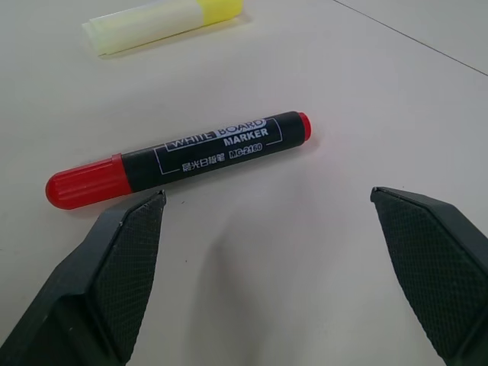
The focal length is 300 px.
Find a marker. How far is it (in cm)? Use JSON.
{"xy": [127, 173], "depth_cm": 12.6}
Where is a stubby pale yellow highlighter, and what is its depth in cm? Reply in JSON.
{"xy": [126, 30], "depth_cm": 18.9}
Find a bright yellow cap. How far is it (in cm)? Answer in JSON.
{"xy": [223, 13], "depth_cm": 21.4}
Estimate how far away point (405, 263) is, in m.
0.082
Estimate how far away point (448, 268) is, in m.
0.066
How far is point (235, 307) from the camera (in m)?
0.107
